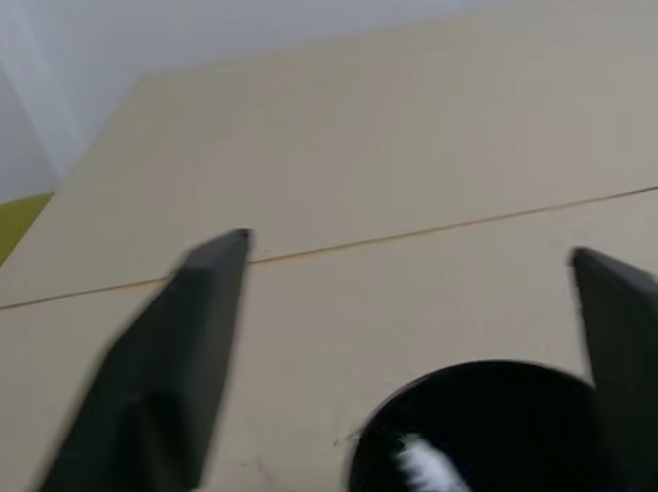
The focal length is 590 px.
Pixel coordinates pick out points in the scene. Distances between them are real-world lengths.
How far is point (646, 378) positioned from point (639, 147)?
0.45 m

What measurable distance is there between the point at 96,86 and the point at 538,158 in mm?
819

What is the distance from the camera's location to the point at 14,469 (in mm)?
358

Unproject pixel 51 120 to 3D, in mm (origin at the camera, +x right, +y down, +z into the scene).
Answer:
(-501, -228, 1063)

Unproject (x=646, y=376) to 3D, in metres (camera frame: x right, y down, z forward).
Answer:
(0.049, 0.020, 0.088)

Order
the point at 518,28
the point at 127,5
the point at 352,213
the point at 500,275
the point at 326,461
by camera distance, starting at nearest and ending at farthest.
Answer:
the point at 326,461
the point at 500,275
the point at 352,213
the point at 518,28
the point at 127,5

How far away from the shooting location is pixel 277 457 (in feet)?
1.05

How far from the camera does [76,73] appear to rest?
101.1 cm

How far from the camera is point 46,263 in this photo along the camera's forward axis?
1.774ft

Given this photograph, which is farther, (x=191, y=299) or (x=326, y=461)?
(x=326, y=461)

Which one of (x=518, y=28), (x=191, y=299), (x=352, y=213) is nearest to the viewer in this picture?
(x=191, y=299)

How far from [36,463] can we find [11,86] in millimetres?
840

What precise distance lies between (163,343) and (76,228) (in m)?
0.54

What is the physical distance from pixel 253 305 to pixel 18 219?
0.54m

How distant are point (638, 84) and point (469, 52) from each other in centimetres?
22.0

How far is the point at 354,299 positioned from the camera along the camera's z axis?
0.41 m

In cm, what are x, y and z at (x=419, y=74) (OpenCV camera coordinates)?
(10.8, -20.6, 68.8)

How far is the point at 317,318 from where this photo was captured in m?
0.40

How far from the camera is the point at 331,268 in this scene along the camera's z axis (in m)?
0.44

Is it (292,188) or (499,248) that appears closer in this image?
(499,248)

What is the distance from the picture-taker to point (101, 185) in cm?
64.9

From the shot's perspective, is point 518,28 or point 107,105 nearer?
point 518,28

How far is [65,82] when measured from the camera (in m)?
1.02
